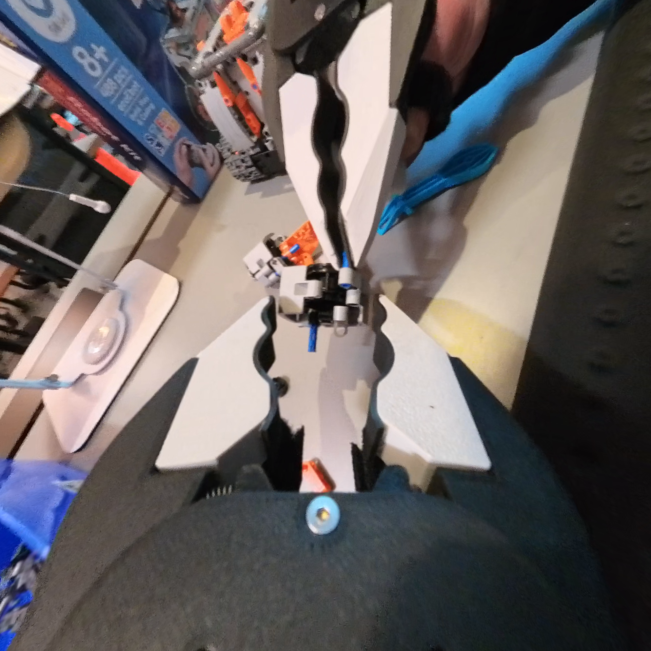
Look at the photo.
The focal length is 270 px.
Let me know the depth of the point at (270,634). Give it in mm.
37 millimetres
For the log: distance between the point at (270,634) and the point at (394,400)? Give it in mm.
52 millimetres
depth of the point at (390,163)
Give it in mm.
119 millimetres
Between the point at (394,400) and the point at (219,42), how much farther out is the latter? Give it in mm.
158 millimetres
